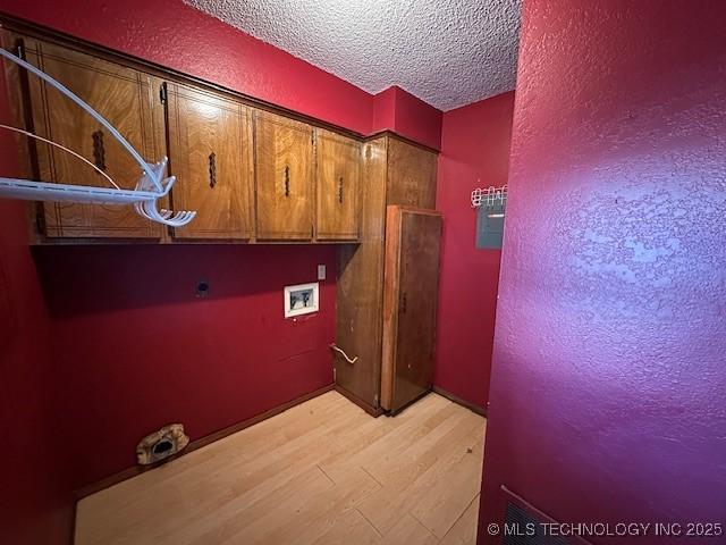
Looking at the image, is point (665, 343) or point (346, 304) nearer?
point (665, 343)

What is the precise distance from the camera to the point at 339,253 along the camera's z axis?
2.53 metres

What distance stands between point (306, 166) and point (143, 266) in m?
1.14

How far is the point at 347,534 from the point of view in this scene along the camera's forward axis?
1425mm

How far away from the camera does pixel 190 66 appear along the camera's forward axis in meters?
1.51

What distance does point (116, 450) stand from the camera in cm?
165

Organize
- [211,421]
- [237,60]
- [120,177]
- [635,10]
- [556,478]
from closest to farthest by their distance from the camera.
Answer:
[635,10] < [556,478] < [120,177] < [237,60] < [211,421]

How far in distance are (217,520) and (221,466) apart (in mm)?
363

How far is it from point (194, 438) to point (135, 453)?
316 millimetres

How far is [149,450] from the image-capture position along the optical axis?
5.65 feet

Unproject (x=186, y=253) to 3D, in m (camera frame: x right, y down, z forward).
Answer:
(-1.10, -0.12, 1.76)

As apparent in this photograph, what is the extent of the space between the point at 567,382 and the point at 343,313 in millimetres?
1854

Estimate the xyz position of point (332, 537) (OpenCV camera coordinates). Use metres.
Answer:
(-0.15, 1.32, 1.41)

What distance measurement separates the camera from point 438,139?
2547 mm

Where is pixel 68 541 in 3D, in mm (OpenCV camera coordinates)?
(-1366, 1245, 1312)

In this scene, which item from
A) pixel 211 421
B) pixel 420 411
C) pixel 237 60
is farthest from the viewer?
pixel 420 411

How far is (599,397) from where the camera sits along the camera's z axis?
833 mm

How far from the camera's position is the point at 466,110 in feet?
7.84

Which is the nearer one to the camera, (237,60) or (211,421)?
(237,60)

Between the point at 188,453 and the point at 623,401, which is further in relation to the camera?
the point at 188,453

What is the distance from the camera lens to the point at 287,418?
2.28m

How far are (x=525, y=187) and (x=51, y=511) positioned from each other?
2.20 meters

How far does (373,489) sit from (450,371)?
126cm
